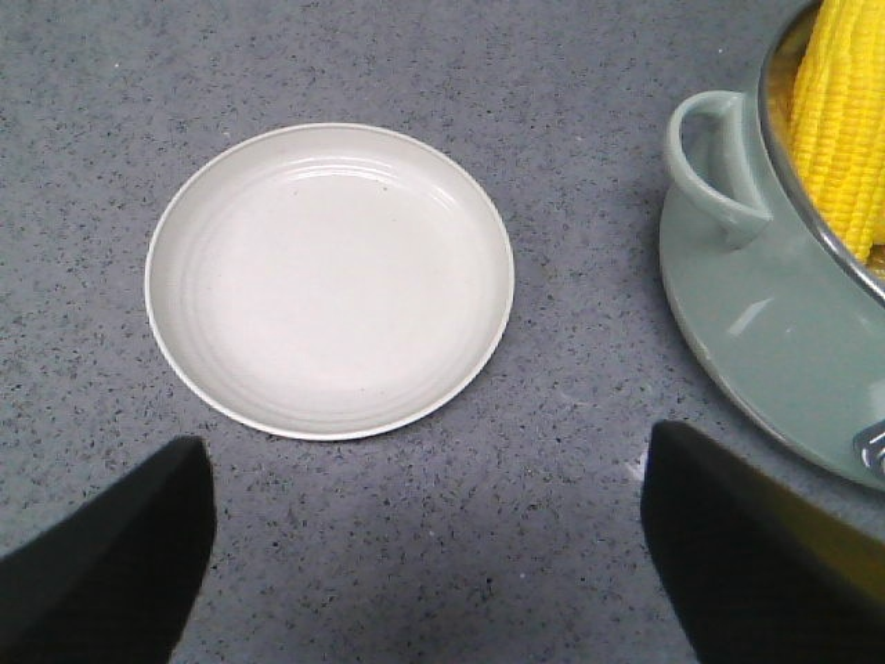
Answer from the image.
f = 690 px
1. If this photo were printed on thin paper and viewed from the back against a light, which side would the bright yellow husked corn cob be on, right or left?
left
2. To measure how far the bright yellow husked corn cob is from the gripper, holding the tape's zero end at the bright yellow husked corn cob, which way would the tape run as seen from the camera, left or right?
left
